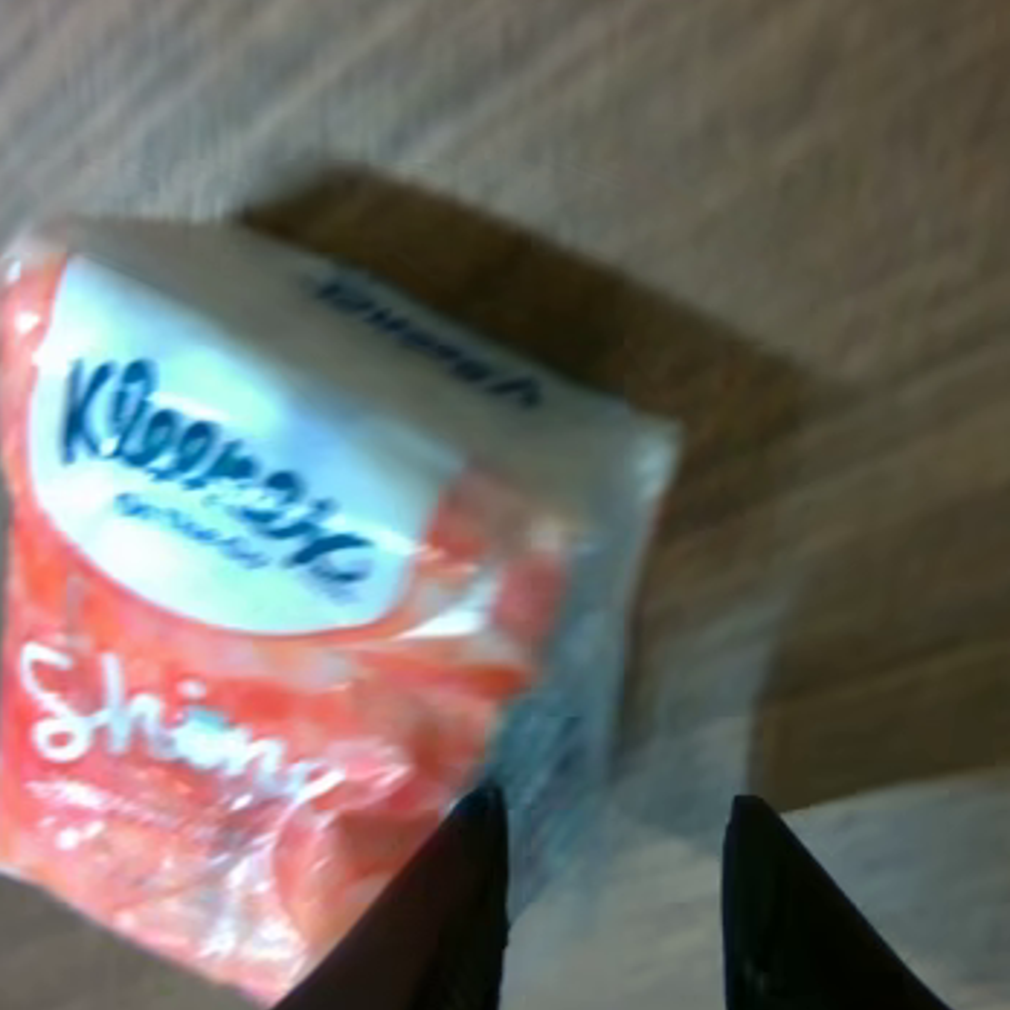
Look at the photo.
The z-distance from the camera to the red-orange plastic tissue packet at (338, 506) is 3.1 inches.
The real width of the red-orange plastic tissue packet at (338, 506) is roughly 2.4 inches.
